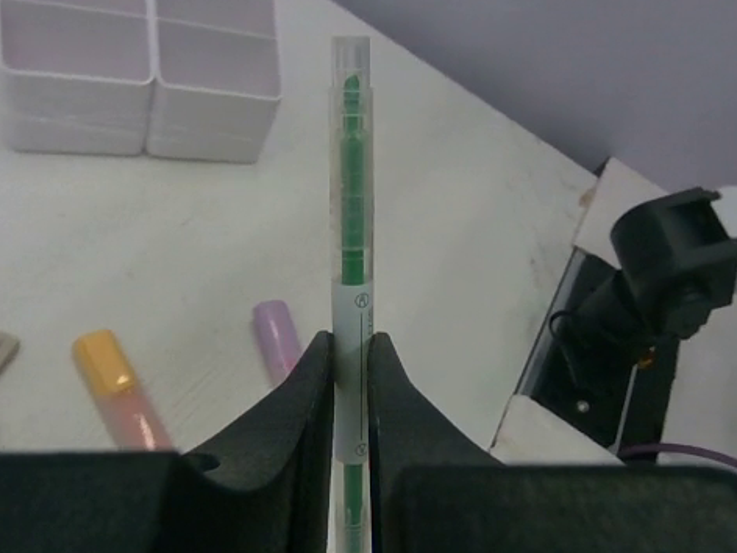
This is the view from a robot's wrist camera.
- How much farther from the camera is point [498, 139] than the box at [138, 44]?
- 242 millimeters
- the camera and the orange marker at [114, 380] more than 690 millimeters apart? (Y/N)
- N
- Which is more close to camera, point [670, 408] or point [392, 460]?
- point [392, 460]
